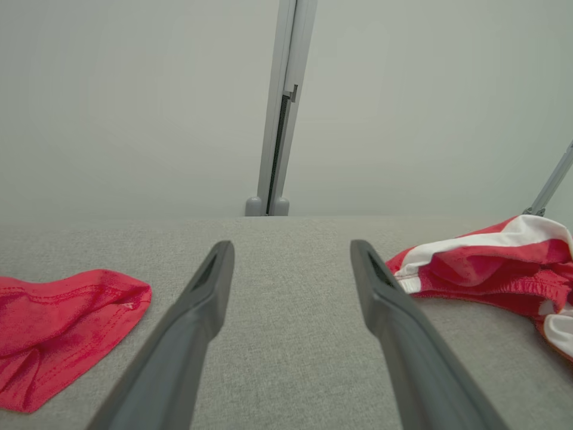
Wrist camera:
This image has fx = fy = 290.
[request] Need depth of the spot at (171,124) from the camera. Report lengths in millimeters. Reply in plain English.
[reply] The spot at (171,124) lies at roughly 590mm from the camera.
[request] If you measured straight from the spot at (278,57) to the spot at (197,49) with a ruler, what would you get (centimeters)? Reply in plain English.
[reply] In the real scene, the spot at (278,57) and the spot at (197,49) are separated by 15.0cm, point to point.
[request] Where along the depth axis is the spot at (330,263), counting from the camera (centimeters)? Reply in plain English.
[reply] From where the picture was taken, the spot at (330,263) is about 31.4cm away.
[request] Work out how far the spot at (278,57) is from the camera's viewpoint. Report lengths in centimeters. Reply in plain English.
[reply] The range from the camera to the spot at (278,57) is 58.1cm.
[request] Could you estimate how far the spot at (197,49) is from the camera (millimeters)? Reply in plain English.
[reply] Seen from the camera, the spot at (197,49) lies at a depth of 538mm.
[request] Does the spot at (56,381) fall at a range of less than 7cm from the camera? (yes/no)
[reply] No
